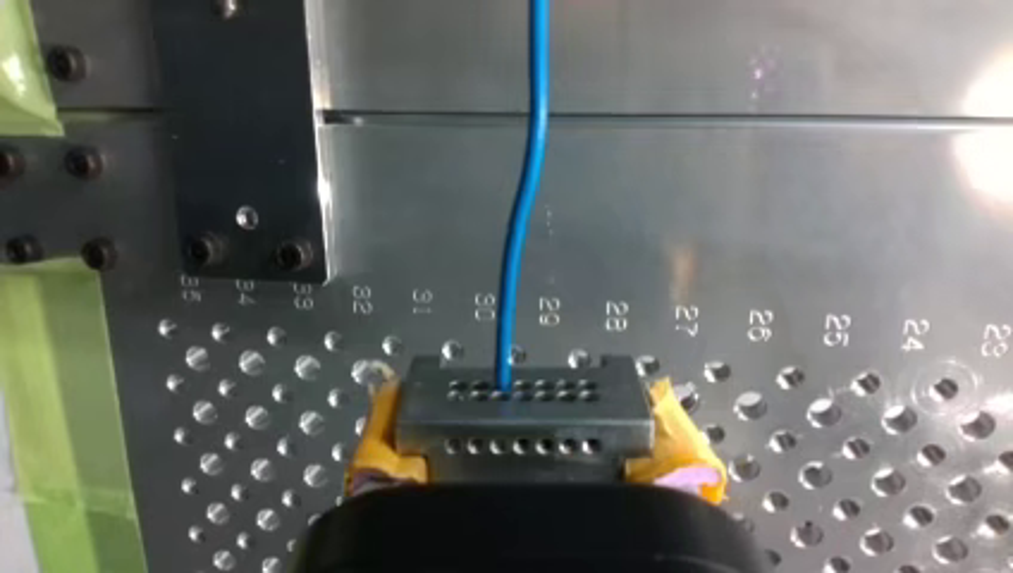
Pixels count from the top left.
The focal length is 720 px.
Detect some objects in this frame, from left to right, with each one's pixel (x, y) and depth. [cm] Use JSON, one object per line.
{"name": "black bolt", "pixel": [13, 163], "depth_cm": 23.5}
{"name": "black bolt", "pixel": [25, 249], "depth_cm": 24.2}
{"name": "green tape", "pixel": [27, 108], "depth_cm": 23.0}
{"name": "green tape", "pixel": [56, 366], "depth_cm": 25.9}
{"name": "black bolt", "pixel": [65, 63], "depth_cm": 22.2}
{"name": "black bolt", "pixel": [82, 161], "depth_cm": 23.2}
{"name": "black bolt", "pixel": [101, 254], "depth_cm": 23.9}
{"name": "black bolt", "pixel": [204, 249], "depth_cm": 22.4}
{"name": "black metal bracket", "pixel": [249, 182], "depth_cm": 21.8}
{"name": "black bolt", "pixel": [290, 256], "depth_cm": 22.0}

